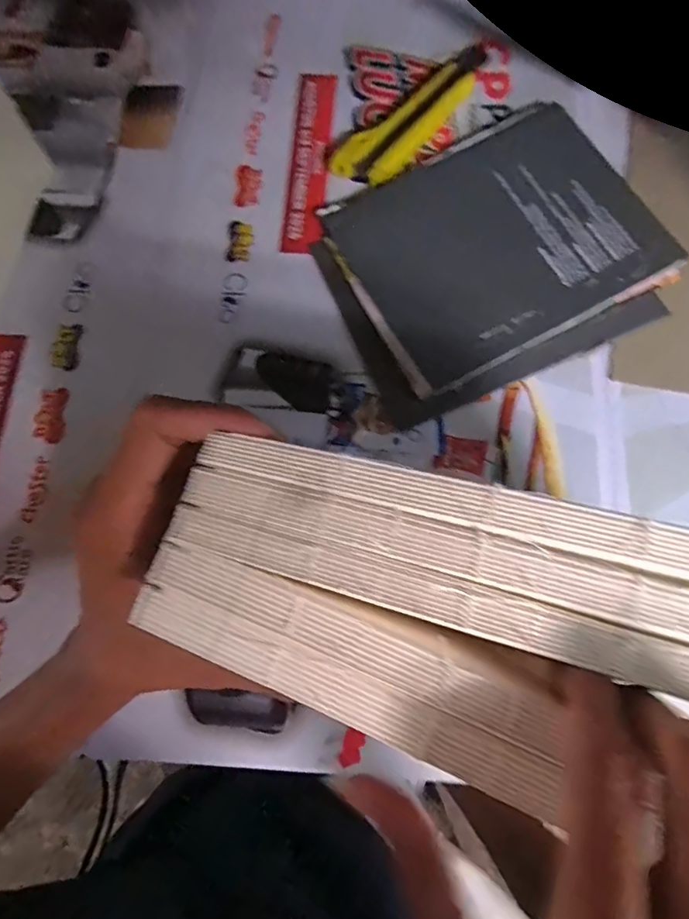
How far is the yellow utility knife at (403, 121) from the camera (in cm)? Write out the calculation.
Edges: (330, 173), (488, 55)
Physical span parallel to the image plane ≈ 15.3 cm
Span in the image = √((488 − 330)² + (173 − 55)²) = 197 px
Focal length ≈ 510 px
Depth = focal length × physical span / span in the image = 510 × 15.3 / 197 = 39.6 cm
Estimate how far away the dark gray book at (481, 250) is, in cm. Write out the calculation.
Edges: (365, 313), (624, 179)
Physical span parallel to the image plane ≈ 21.5 cm
Span in the image = √((624 − 365)² + (313 − 179)²) = 292 px
Depth = focal length × physical span / span in the image = 510 × 21.5 / 292 = 37.6 cm
